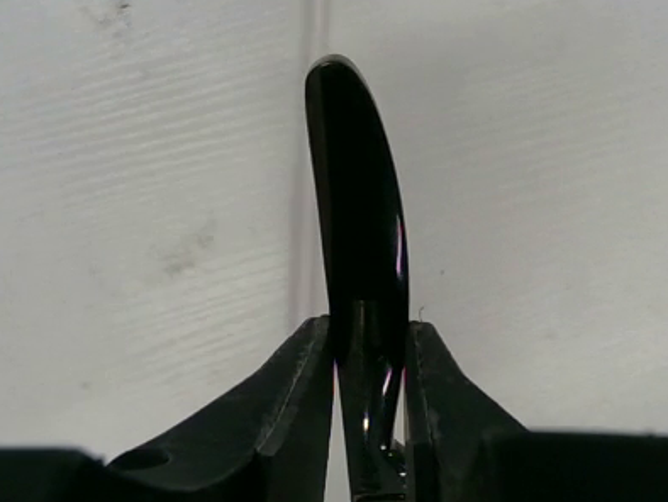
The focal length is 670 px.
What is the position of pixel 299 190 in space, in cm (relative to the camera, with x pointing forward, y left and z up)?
(24.1, 1.2, 2.2)

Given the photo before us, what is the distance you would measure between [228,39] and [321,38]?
3.0cm

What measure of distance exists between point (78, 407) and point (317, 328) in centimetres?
16.6

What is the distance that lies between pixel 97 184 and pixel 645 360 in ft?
0.78

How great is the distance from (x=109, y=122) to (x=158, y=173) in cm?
2.3

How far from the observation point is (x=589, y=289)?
0.27 meters

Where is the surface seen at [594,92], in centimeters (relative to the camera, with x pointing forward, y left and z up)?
(23.9, -9.6, 5.9)

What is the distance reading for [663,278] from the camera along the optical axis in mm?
272

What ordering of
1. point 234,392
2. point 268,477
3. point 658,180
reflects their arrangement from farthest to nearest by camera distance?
point 658,180, point 234,392, point 268,477

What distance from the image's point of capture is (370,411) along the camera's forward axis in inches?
5.88

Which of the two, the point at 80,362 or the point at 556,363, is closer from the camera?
the point at 80,362

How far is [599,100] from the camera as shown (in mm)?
240

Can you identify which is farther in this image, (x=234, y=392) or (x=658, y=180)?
(x=658, y=180)

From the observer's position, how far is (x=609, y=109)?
242 millimetres

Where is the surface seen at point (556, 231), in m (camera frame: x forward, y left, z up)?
(0.259, -0.089, 0.008)

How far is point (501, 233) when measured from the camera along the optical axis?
0.26 metres

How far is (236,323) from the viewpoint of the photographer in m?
0.26

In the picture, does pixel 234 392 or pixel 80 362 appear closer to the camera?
pixel 234 392

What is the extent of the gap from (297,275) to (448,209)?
0.205ft

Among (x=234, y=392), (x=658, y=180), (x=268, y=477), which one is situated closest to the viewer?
(x=268, y=477)

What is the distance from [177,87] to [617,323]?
0.20m

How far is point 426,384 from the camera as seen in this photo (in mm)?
101

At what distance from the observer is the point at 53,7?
212 millimetres
